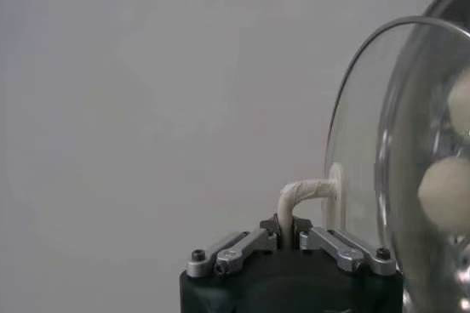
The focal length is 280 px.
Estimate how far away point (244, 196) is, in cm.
55.0
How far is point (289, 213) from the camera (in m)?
0.211
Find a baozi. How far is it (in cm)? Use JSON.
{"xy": [454, 195], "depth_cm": 26.3}
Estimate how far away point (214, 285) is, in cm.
13.7
